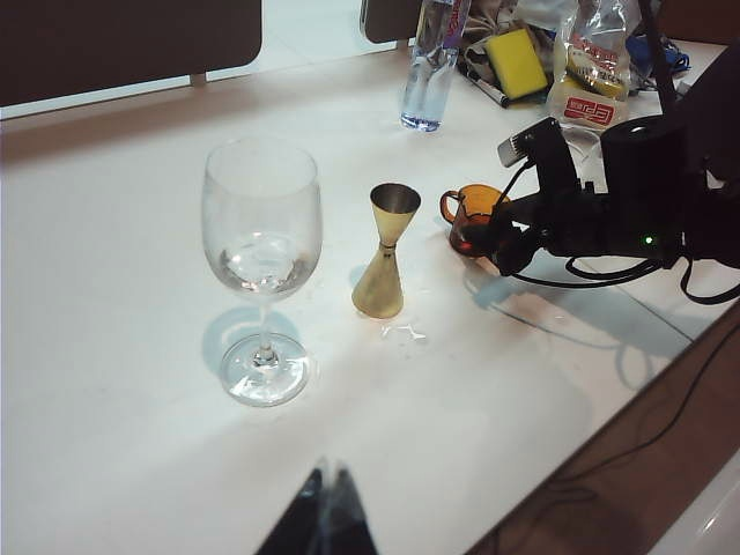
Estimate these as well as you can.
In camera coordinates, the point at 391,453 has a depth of 40.7 centimetres.
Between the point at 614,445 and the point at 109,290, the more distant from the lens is the point at 614,445.
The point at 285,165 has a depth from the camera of 33.3 centimetres.
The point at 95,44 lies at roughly 63.3 centimetres from the camera.
